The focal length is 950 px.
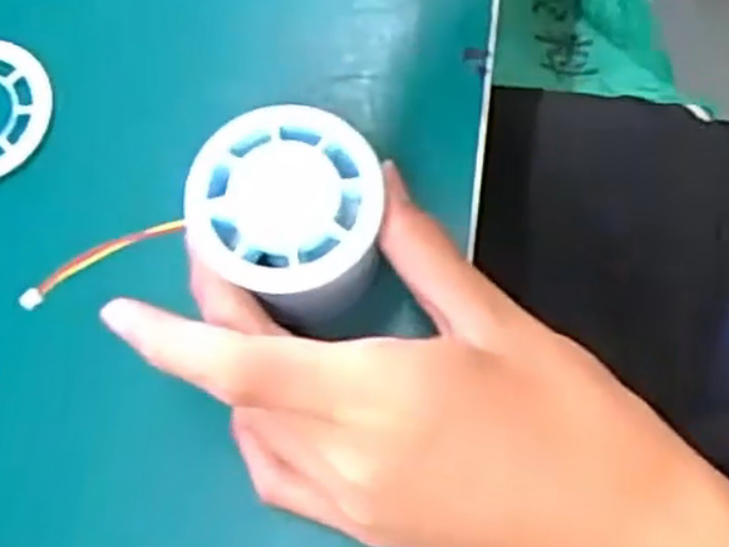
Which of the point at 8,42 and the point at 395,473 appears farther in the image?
the point at 8,42

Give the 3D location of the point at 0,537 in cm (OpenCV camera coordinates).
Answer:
(-12.1, 8.8, 31.3)

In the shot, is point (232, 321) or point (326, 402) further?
point (232, 321)

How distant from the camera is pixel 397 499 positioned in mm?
257

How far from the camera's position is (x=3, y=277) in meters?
0.331

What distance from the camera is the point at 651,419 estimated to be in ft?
0.885

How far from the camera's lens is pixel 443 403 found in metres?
0.248

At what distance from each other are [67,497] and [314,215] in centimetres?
13.3

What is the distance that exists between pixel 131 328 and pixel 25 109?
12.8cm

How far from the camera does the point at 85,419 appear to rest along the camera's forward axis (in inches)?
12.78

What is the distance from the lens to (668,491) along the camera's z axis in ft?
0.846

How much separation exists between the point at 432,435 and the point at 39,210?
0.571 feet

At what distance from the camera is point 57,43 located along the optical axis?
35.4cm

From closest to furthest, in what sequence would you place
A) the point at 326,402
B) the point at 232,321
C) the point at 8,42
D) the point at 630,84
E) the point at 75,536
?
the point at 326,402 < the point at 232,321 < the point at 75,536 < the point at 8,42 < the point at 630,84

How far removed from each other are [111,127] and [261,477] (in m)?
0.142

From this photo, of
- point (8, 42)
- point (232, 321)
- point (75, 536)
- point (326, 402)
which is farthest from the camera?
point (8, 42)

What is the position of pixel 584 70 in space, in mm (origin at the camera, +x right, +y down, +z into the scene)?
(236, -218, 1027)

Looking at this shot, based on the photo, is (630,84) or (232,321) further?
(630,84)

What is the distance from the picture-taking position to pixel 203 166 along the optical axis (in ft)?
0.925

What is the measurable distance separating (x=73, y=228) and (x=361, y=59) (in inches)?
4.79

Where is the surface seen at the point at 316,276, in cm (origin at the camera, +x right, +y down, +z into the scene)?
(-1.4, 0.1, 27.0)

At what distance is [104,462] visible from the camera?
1.056 ft

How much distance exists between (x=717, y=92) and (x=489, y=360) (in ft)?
3.323
